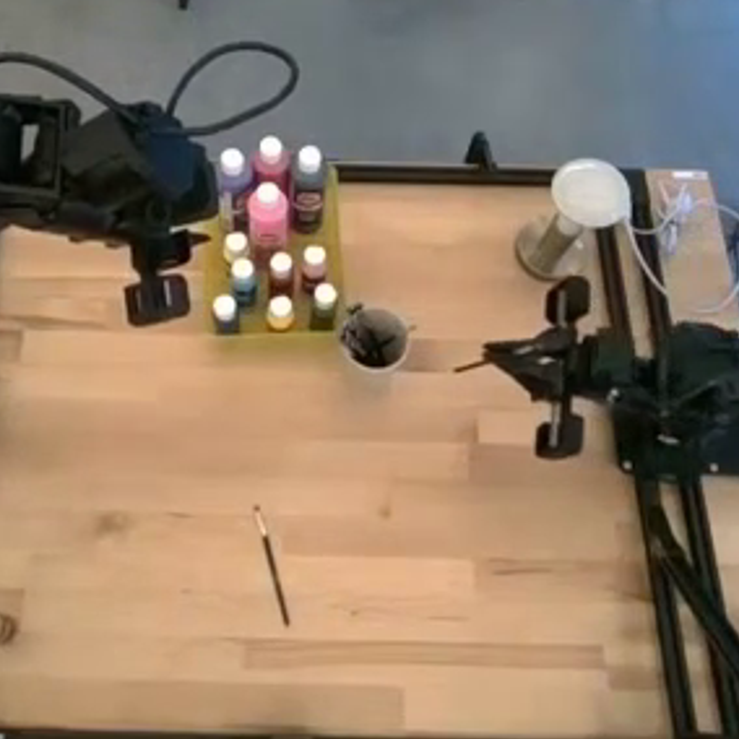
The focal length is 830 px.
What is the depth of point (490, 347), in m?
0.845
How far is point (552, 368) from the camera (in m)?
0.828
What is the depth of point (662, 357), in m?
0.807
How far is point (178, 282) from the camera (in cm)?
65.5
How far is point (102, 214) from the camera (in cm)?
60.8
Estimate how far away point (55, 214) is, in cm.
57.6
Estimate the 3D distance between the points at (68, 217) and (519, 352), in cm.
48.9
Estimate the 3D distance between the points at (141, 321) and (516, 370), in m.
0.397
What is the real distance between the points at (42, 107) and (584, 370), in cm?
57.2
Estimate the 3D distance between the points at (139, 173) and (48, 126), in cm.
7.3
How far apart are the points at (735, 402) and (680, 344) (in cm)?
12.7
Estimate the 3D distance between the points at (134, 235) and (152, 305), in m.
0.057
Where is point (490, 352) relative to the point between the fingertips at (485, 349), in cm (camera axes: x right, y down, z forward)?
0.4, 0.2, -0.6
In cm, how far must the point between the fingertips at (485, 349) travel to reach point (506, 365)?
2.6
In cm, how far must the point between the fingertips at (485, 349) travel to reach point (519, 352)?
3.6
